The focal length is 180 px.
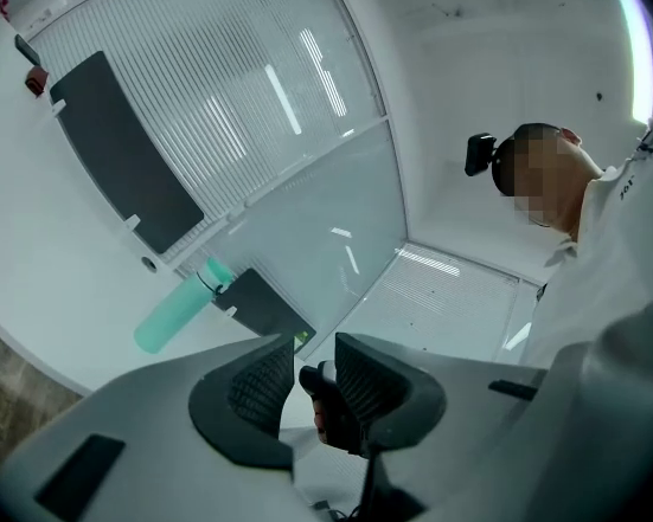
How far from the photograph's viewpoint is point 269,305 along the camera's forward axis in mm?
967

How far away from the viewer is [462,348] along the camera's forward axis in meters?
1.072

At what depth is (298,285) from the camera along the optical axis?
3.591 ft

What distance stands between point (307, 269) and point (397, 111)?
1.405m

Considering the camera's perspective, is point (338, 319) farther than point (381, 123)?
Yes

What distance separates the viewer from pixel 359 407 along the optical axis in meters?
0.083

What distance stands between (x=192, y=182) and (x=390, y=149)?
137.3 centimetres

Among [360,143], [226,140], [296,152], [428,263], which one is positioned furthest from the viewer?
[428,263]

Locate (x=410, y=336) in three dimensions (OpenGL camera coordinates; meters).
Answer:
(0.658, -0.597, -1.293)

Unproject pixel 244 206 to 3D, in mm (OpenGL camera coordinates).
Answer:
(-352, 234, -706)

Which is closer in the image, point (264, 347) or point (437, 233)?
point (264, 347)

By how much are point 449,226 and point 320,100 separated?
178.9cm

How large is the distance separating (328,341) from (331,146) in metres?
1.490

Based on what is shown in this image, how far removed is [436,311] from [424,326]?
15.9 centimetres

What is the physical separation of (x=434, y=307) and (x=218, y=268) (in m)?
1.576

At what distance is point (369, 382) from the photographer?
0.075 metres

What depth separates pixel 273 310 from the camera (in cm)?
99.7

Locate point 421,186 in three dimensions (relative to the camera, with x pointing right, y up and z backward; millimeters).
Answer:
(1014, 779, -1694)

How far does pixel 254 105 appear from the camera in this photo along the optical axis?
57.2 centimetres

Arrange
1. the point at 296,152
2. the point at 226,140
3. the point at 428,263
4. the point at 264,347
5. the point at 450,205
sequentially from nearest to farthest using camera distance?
1. the point at 264,347
2. the point at 226,140
3. the point at 296,152
4. the point at 428,263
5. the point at 450,205

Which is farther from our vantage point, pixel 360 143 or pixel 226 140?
pixel 360 143

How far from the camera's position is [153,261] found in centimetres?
48.3

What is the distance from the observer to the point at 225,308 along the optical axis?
31.24 inches
